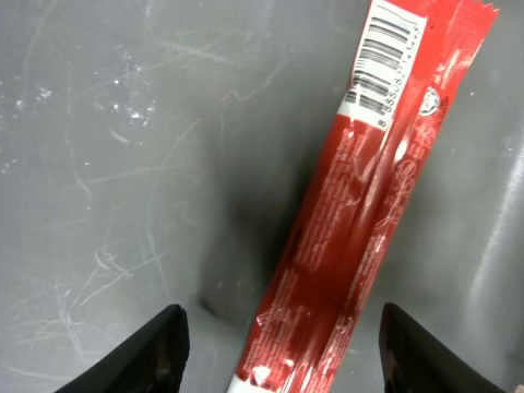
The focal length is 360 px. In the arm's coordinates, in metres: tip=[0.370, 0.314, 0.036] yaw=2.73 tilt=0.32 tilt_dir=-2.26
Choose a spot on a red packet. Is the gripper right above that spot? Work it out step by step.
Red packet: pixel (307, 317)
Where the gripper would land: (278, 309)
Error right in the image ≈ 0.008 m
Error up in the image ≈ -0.002 m
Image right, in the arm's axes = (cos(yaw), sin(yaw)) = (cos(2.73), sin(2.73)) = (-0.916, 0.400)
Image up, in the arm's axes = (-sin(yaw), cos(yaw)) = (-0.400, -0.916)
Move = error right * image right + error up * image up = 0.008 * (-0.916, 0.400) + (-0.002) * (-0.400, -0.916) = (-0.007, 0.005) m
Target = tip + move = (0.370, 0.314) + (-0.007, 0.005) = (0.363, 0.319) m
Distance to move = sqrt((-0.007)^2 + 0.005^2) = 0.009 m
Lined up (within 0.02 m)? 0.009 < 0.02, so yes
